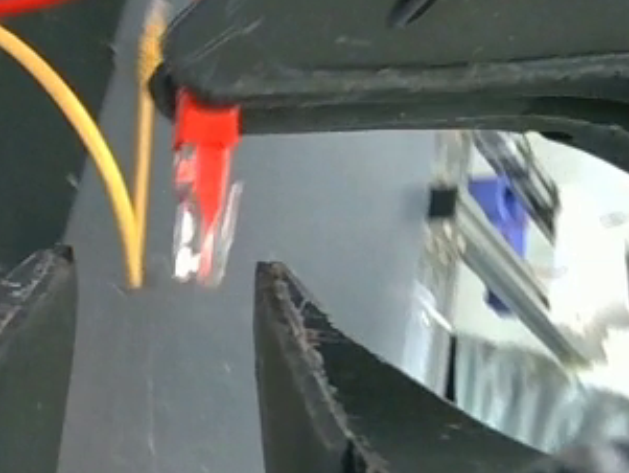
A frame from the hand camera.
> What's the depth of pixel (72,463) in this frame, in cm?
approximately 40.9 cm
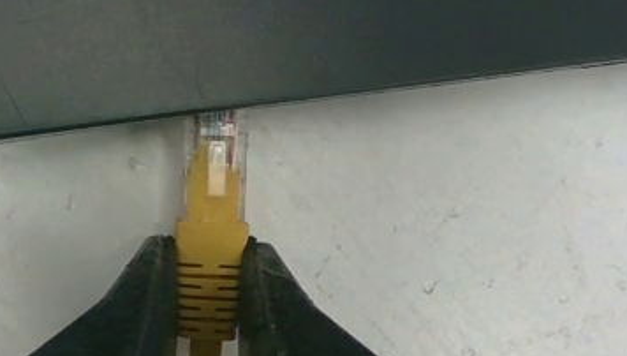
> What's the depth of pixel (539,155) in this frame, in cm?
approximately 17.4 cm
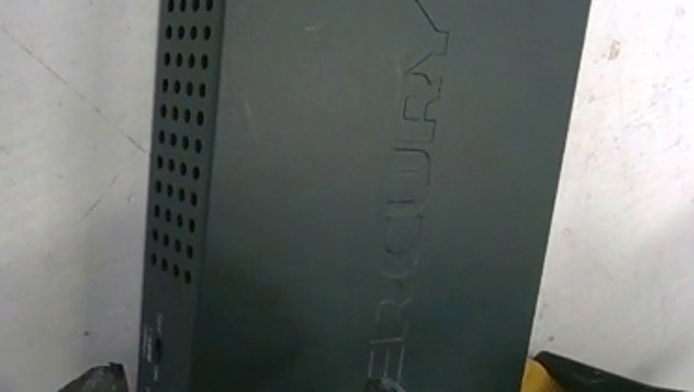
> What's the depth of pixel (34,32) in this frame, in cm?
approximately 14.7 cm
